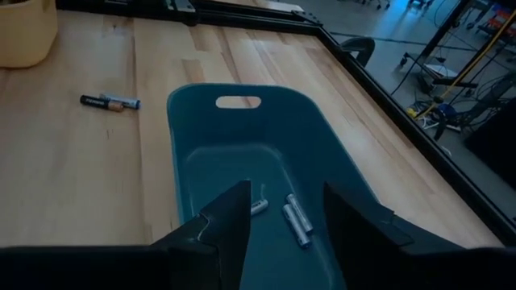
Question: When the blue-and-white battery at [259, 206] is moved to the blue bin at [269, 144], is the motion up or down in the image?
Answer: up

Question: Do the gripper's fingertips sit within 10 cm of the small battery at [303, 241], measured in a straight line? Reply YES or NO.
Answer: NO

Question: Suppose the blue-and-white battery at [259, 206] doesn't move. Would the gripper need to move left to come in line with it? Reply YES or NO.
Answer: YES

